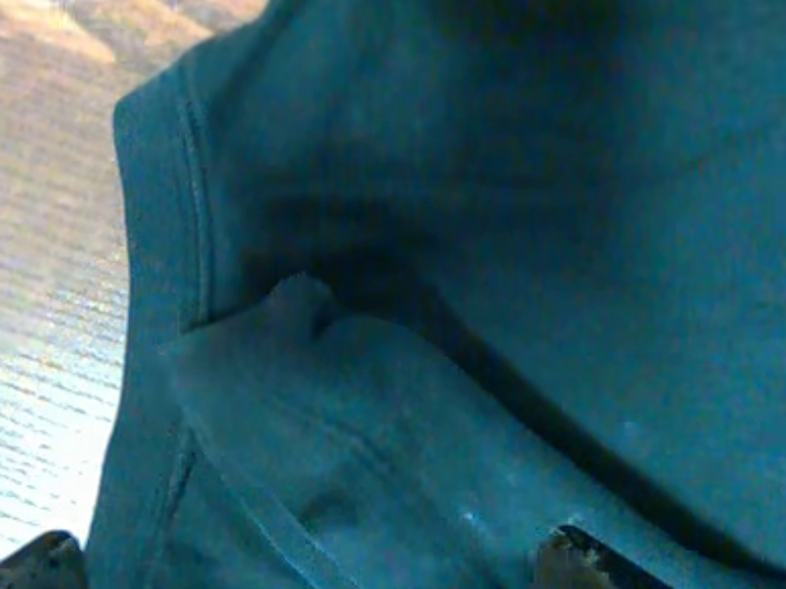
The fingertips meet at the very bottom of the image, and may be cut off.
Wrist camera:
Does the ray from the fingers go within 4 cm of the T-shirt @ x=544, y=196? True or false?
False
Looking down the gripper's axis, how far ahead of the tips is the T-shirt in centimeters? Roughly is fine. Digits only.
9
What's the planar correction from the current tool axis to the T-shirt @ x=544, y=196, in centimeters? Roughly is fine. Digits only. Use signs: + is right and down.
[6, -3]
